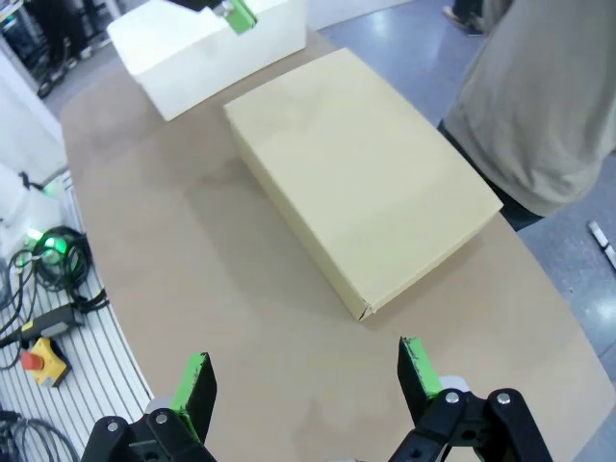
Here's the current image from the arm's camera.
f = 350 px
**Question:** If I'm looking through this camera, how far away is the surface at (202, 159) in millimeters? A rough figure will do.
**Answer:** 578 millimetres

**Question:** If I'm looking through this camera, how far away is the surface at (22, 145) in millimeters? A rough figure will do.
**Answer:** 1369 millimetres

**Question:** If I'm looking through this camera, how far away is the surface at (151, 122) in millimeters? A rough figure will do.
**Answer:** 620 millimetres

